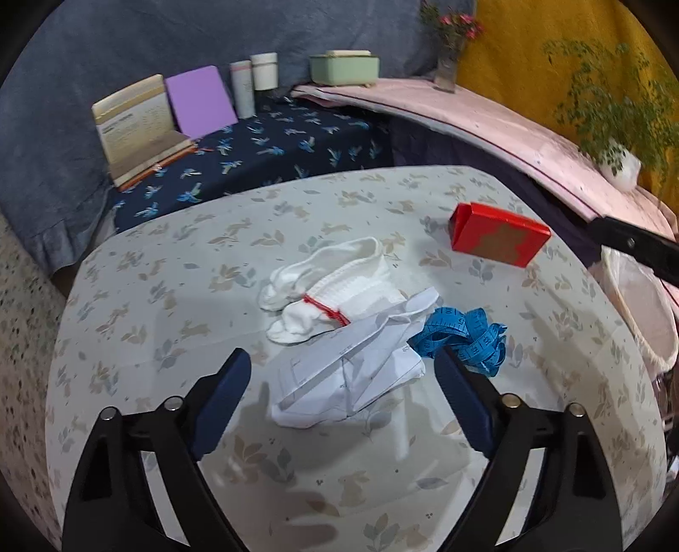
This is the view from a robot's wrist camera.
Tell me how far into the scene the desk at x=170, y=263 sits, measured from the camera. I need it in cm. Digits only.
23.2
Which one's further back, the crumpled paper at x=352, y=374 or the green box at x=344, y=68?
green box
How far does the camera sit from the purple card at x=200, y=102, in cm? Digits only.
52.4
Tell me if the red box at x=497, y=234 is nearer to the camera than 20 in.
Yes
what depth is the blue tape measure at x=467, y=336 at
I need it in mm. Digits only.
153
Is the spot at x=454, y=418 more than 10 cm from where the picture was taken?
Yes
